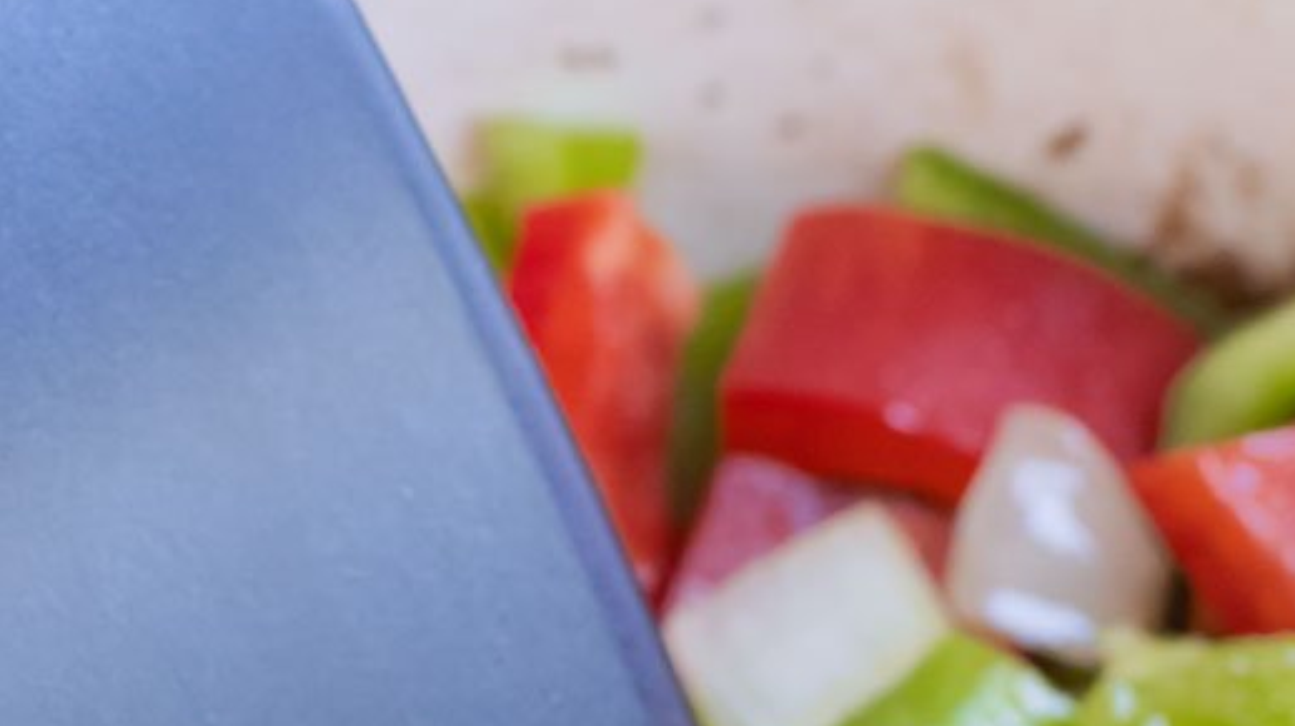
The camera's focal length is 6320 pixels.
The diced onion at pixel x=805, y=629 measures 1 cm across.
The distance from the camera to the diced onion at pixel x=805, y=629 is 39 cm.
